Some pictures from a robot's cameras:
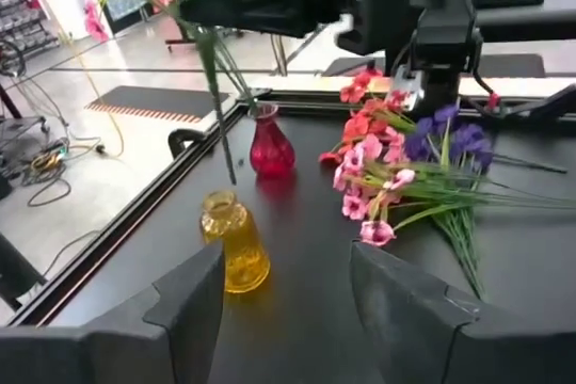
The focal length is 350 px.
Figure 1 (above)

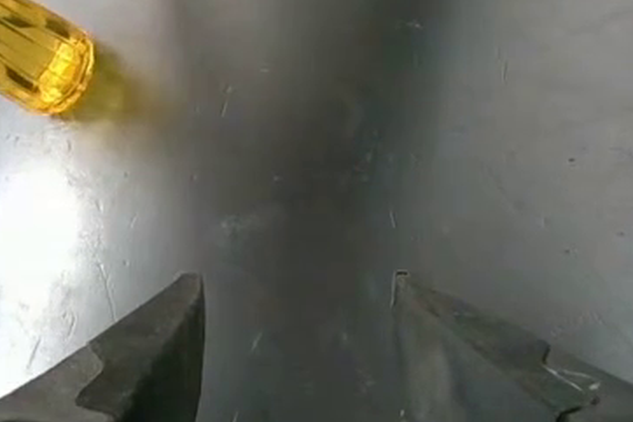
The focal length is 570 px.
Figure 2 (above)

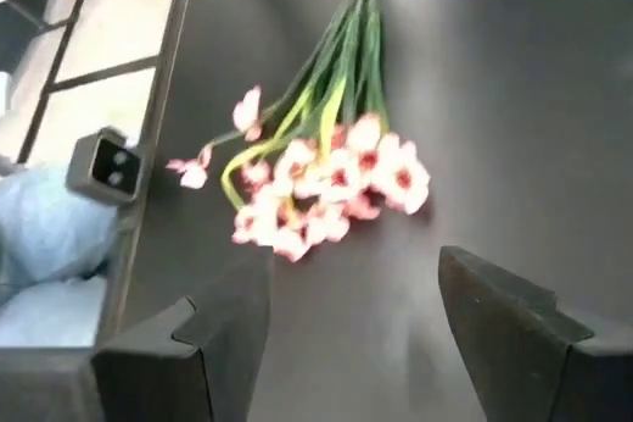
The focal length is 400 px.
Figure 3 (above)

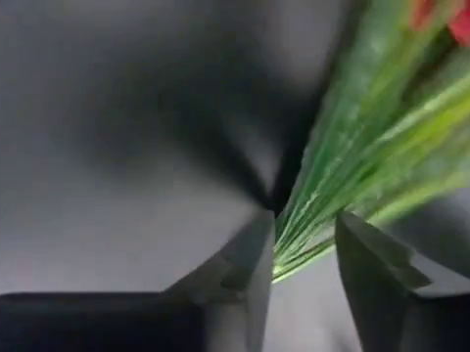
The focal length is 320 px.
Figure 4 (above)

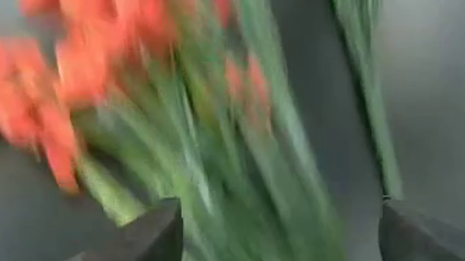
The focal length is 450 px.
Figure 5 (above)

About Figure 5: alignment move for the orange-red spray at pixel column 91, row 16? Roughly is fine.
Adjust 7 cm left and 4 cm up.
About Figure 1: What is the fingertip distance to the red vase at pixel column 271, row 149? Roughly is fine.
Approximately 40 cm.
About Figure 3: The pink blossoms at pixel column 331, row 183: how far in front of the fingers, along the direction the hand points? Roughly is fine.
12 cm along the approach axis.
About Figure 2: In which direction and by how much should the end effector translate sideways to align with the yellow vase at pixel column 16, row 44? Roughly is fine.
Around 15 cm left.
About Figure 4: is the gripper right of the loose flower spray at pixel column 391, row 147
no
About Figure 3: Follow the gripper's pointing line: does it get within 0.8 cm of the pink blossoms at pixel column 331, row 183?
no
